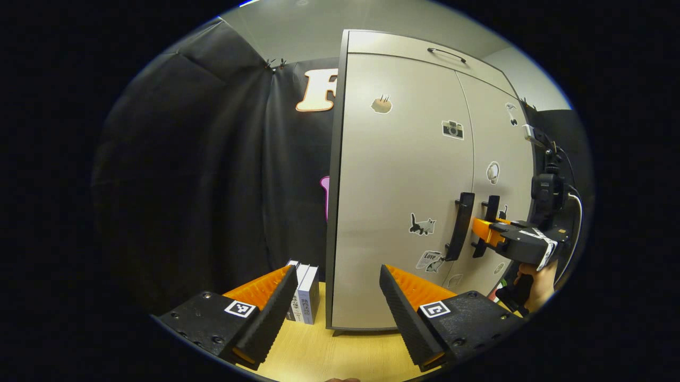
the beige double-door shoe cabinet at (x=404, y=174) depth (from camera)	268mm.
